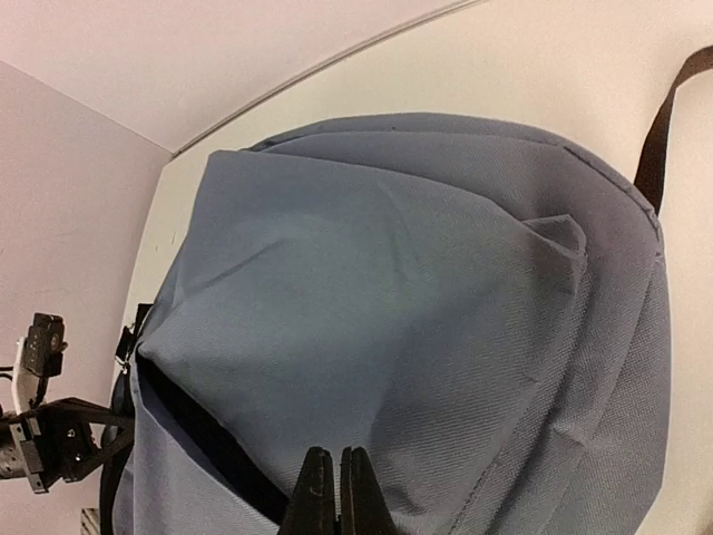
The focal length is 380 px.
Estimate the distance that separates pixel <381, 158> and pixel <547, 227>. Give it in cm.

10

Depth check: which is nearer the camera, pixel <547, 227> or pixel <381, 158>?

pixel <547, 227>

camera to pixel <172, 68> longer than camera to pixel <173, 318>? (yes/no)

yes

what's the real distance pixel <68, 62> to pixel <172, 68>
Give it in cm.

21

